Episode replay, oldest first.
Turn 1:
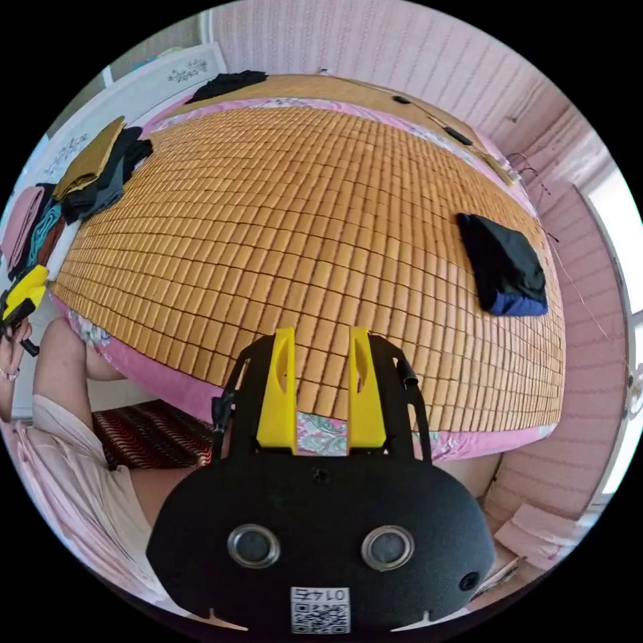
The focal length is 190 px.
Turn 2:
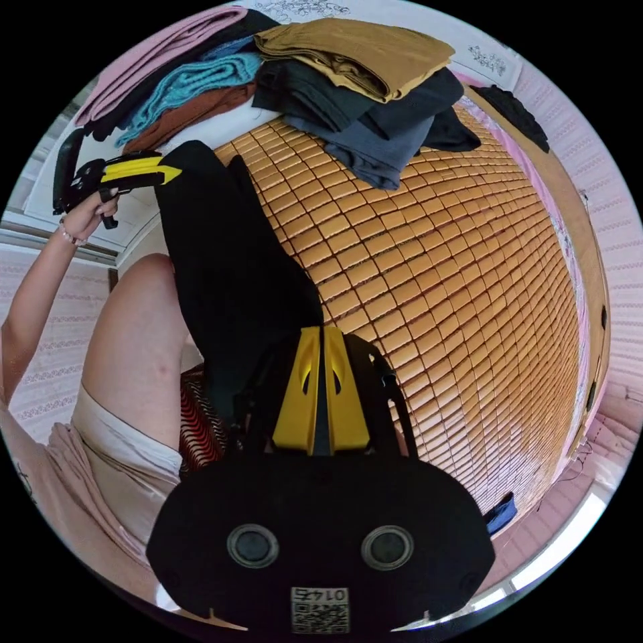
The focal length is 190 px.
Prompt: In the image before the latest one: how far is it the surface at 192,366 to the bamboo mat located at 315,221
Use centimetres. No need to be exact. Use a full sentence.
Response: The 3D distance between the surface at 192,366 and the bamboo mat located at 315,221 comes to 32 centimeters.

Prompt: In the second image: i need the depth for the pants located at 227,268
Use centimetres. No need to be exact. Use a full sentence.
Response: The pants located at 227,268 lie at roughly 26 centimeters from the camera.

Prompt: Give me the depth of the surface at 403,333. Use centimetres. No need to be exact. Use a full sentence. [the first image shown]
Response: The image puts the surface at 403,333 at a depth of 29 centimeters.

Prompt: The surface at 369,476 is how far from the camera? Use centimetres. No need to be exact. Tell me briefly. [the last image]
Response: The surface at 369,476 sits 4 centimeters from the camera.

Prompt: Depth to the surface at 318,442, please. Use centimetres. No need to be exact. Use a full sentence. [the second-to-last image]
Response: The image puts the surface at 318,442 at a depth of 27 centimeters.

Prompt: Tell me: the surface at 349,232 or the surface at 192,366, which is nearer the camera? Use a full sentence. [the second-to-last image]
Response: In the comparison between the surface at 349,232 and the surface at 192,366, the closer to the camera is the surface at 192,366.

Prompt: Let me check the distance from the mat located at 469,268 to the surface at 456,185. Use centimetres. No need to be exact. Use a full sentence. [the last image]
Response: As the crow flies, the mat located at 469,268 to the surface at 456,185 is 18 centimeters.

